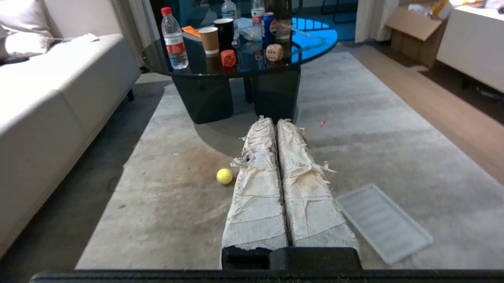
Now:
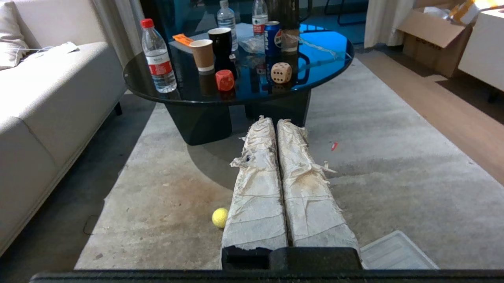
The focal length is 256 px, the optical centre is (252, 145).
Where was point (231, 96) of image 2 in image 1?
[233, 71]
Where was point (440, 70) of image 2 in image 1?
[422, 61]
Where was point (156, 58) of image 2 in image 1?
[173, 39]
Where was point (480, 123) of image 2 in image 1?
[452, 104]
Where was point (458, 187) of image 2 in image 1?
[425, 153]
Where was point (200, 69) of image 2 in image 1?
[207, 52]
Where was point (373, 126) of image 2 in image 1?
[358, 107]
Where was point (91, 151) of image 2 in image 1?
[109, 130]
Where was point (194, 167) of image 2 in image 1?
[200, 140]
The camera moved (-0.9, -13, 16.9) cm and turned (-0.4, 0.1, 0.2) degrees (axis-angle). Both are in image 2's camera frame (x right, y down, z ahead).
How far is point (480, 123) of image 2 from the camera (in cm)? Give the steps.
Same point in image 1: (452, 104)
Lens distortion: small
Without the rotation = (452, 104) rotated by (0.4, -0.1, -0.2) degrees = (451, 102)
Disparity in x = 451 - 480 = -29 px
Pixels from centre = 451 - 252 = 199 px
Depth = (focal length * move right - pixels from centre * move ahead) / disparity = (256 * (-0.9) - 199 * 16.9) / (-29) = (-230.4 - 3363.1) / (-29) = -3593.5 / (-29) = 123.9 cm
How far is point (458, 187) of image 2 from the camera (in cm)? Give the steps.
Same point in image 1: (425, 153)
Lens distortion: small
Without the rotation = (425, 153) rotated by (0.4, -0.1, -0.2) degrees = (424, 151)
Disparity in y = 151 - 187 = -36 px
Pixels from centre = 151 - 145 = 6 px
Depth = (focal length * move down - pixels from centre * move ahead) / disparity = (256 * (-13) - 6 * 16.9) / (-36) = (-3328 - 101.4) / (-36) = -3429.4 / (-36) = 95.3 cm
